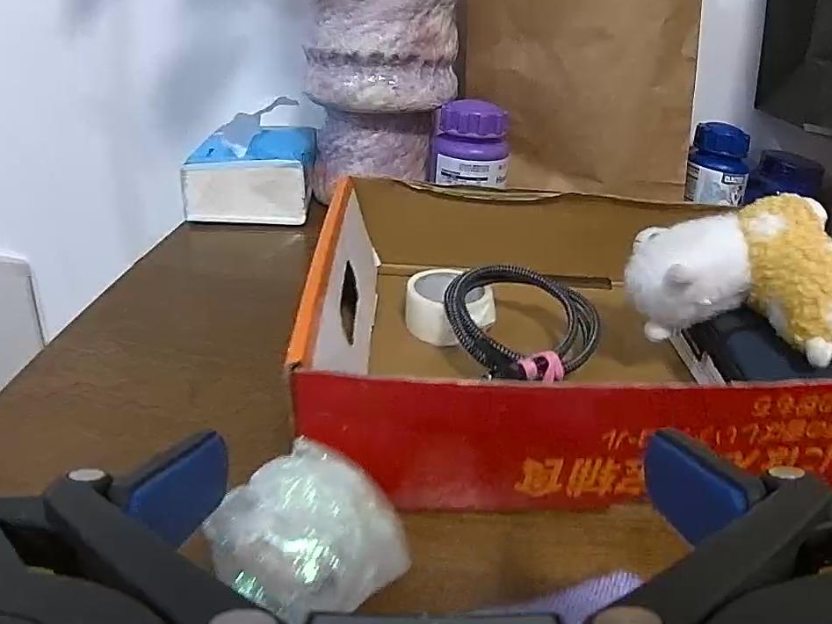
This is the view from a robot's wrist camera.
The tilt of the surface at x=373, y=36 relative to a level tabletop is 82°.
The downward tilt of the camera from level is 29°.
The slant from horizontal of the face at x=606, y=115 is 87°.
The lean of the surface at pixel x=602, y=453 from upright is 4°.
